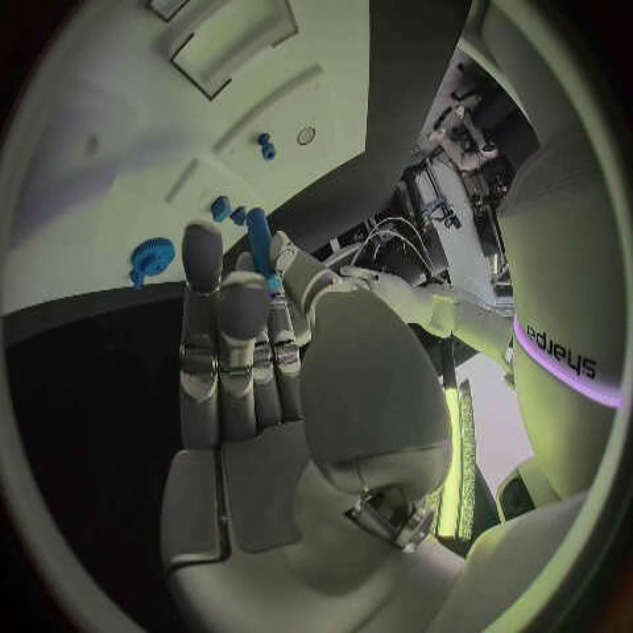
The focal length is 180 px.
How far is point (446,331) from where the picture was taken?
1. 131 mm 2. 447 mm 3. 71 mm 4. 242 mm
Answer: 2.
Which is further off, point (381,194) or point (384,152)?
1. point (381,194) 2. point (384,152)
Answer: 1.
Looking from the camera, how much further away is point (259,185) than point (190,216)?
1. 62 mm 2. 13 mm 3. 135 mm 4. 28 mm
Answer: 4.
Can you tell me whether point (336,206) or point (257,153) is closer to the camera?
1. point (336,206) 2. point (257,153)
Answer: 2.
